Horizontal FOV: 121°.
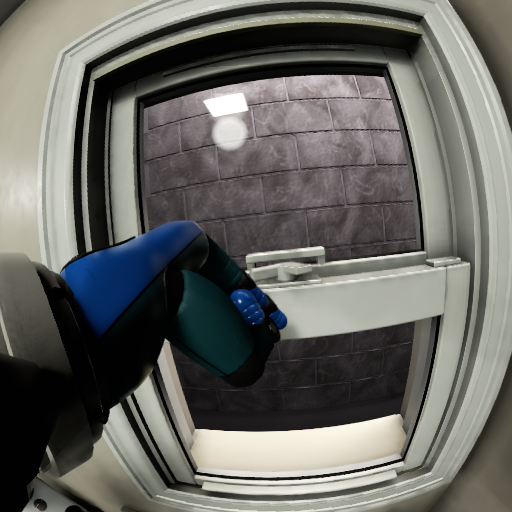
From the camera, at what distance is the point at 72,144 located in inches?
7.86

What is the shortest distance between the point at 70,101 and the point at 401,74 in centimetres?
40.7

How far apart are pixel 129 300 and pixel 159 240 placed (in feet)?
0.12

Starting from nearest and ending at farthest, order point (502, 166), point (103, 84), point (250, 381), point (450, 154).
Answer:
point (250, 381) → point (502, 166) → point (450, 154) → point (103, 84)

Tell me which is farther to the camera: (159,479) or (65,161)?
(159,479)

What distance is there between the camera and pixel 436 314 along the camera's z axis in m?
0.20

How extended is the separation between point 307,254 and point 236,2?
29.3 cm

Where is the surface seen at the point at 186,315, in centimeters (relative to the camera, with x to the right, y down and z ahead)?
(-2.4, 2.1, 8.0)

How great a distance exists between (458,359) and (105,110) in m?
0.54

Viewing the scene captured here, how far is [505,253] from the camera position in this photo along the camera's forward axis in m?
0.16

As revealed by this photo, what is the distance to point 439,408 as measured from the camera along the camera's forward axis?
8.16 inches

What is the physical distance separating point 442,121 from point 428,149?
0.04 metres

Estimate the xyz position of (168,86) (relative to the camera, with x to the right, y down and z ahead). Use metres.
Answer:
(-0.108, -0.210, 0.237)

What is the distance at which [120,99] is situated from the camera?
0.795ft

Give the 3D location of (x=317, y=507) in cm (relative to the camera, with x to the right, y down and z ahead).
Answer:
(9.5, 38.9, 22.1)

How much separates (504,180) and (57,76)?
1.815 feet

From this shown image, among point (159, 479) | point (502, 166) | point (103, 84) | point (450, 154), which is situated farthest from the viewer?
point (159, 479)

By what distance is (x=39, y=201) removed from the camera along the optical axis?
0.20 meters

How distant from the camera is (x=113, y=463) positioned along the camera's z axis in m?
0.27

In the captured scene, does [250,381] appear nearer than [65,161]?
Yes

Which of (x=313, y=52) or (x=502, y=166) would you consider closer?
(x=502, y=166)

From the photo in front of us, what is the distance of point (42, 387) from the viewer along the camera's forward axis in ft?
0.08

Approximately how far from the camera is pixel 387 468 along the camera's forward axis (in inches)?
8.96
